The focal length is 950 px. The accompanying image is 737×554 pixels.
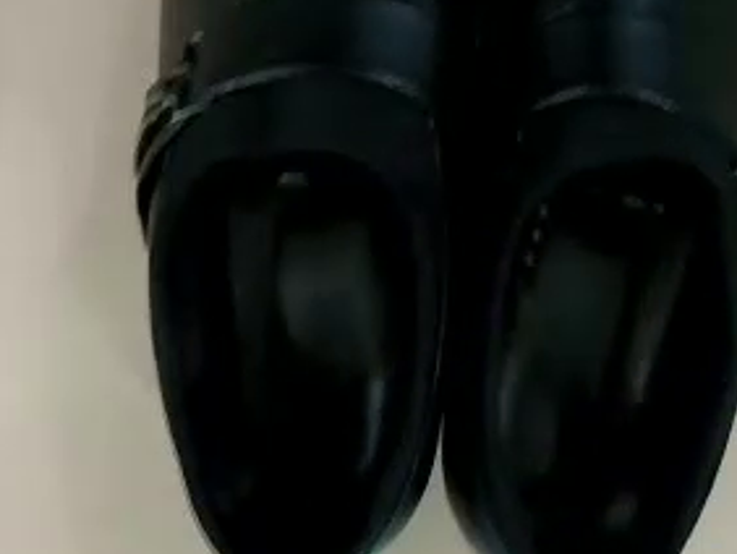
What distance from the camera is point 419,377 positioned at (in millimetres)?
203

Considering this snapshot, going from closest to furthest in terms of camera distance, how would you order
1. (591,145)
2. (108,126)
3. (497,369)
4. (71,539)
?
(591,145), (497,369), (108,126), (71,539)

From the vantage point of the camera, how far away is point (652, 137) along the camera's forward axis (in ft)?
0.59

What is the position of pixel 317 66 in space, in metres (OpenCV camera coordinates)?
(-0.011, -0.043, 0.190)

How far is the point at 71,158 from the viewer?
0.29 meters

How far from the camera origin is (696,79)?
0.613 ft

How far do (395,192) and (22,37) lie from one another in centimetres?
16.0

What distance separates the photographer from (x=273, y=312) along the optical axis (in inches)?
7.97

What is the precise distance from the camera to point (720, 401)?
20.5cm

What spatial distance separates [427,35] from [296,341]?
71 millimetres

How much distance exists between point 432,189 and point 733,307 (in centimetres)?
7.2

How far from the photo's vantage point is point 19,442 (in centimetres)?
31.1

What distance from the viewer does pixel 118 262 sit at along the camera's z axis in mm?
295

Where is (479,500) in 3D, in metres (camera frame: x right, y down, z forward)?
(0.025, 0.051, 0.212)

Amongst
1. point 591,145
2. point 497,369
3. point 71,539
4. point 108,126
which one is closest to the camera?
point 591,145

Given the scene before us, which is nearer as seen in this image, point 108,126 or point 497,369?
point 497,369

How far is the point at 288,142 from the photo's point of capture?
0.610ft

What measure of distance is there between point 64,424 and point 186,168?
0.492ft

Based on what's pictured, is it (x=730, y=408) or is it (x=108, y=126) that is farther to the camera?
(x=108, y=126)

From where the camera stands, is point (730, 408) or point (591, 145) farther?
point (730, 408)

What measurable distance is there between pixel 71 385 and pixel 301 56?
0.16 meters

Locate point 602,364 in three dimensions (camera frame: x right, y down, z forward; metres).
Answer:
(0.051, 0.019, 0.201)

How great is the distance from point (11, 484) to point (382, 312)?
0.19m
